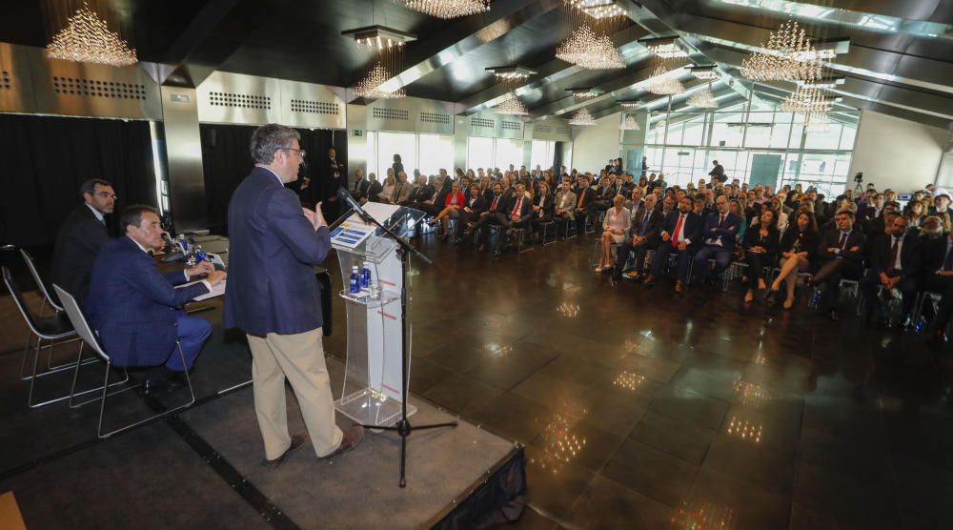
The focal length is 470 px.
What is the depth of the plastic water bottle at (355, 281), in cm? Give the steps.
Endpoints: (355, 265), (354, 294)
Physical size: about 17.0 cm
Size in pixels = sqrt((355 - 354)^2 + (294 - 265)^2) = 29 px
Distance = focal length * physical size / size in pixels = 470 * 17.0 / 29 = 275.5 cm
